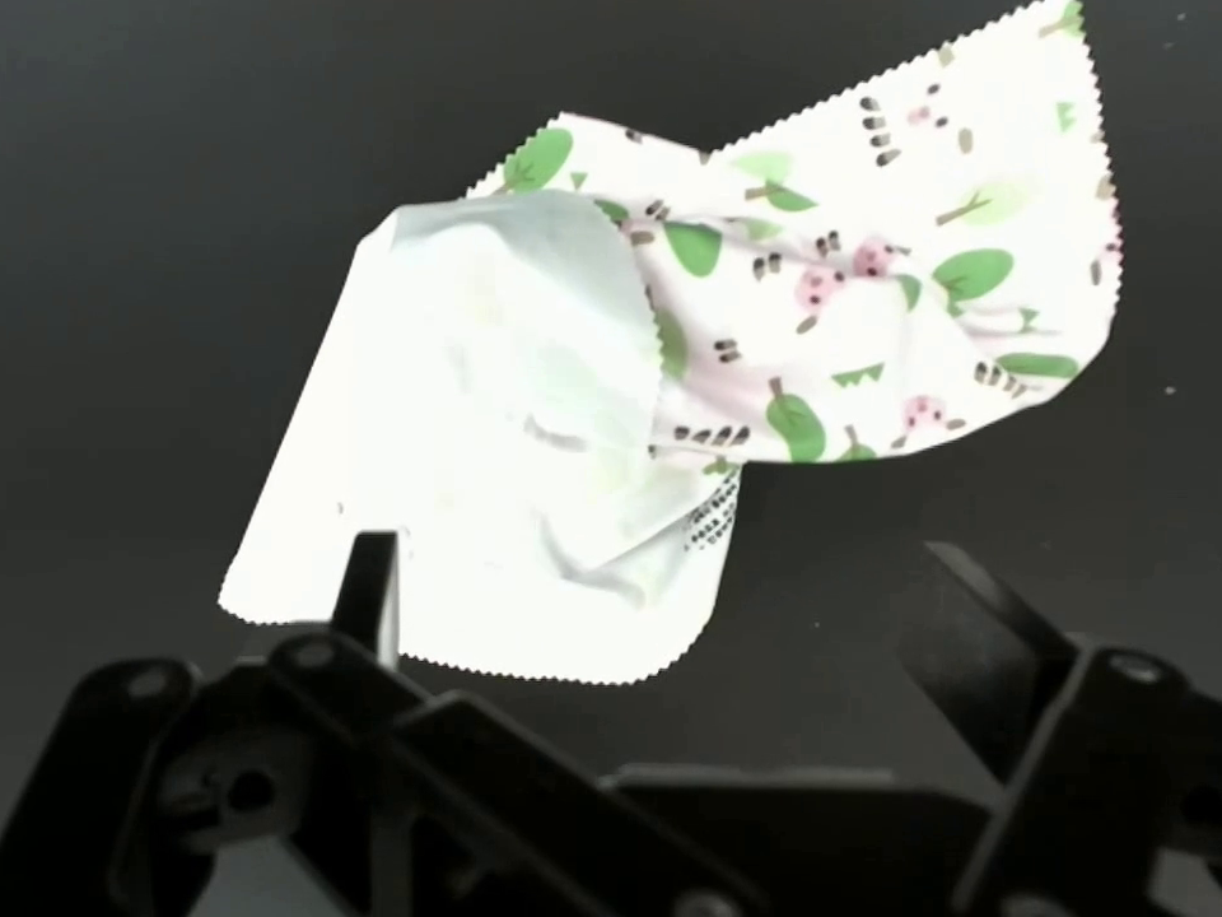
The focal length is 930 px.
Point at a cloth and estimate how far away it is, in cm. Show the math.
Location: (455, 409)
Edge pixels: (236, 613), (1097, 106)
Size in pixels = sqrt((1097 - 236)^2 + (613 - 106)^2) = 999 px
Physical size ≈ 27.7 cm
Depth = focal length * physical size / size in pixels = 930 * 27.7 / 999 = 25.8 cm
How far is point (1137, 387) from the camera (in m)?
0.248
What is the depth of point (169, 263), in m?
0.262
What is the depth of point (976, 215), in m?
0.233
